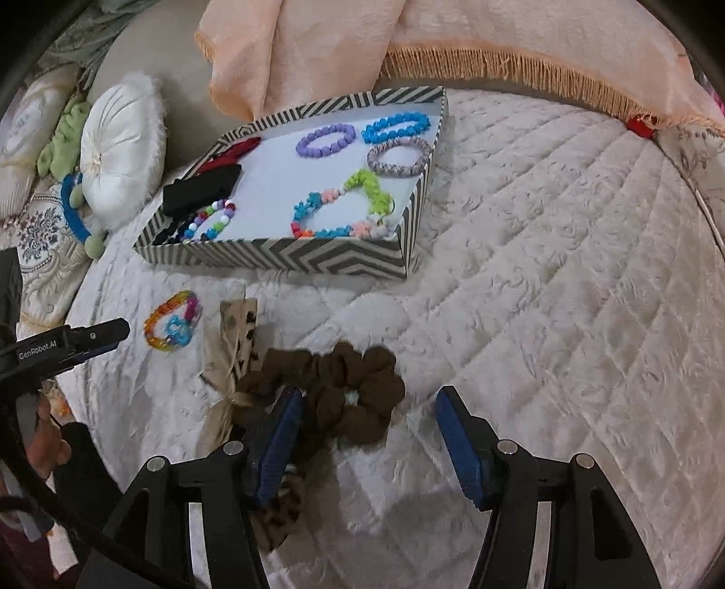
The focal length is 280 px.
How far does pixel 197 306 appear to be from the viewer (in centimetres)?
19.8

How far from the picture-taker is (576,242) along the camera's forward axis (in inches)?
5.24

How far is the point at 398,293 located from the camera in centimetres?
15.3

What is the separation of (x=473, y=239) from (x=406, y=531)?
16.1cm

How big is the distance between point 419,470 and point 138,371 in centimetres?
24.8

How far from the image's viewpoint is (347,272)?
0.531ft

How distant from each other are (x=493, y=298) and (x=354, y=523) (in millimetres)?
130

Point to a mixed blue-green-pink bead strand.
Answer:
(344, 209)

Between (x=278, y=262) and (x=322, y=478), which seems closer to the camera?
(x=322, y=478)

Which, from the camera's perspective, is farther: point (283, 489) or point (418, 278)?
point (418, 278)

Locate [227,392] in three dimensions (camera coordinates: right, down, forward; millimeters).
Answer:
(-65, 34, 118)

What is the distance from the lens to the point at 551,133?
0.601 feet

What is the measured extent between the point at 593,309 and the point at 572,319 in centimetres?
1.7

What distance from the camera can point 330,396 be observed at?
112 mm

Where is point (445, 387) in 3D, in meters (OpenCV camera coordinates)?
(0.034, 0.028, 0.111)

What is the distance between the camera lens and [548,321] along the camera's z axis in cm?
12.0

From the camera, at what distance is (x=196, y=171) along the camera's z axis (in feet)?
0.987

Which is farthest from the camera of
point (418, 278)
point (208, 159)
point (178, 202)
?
point (208, 159)
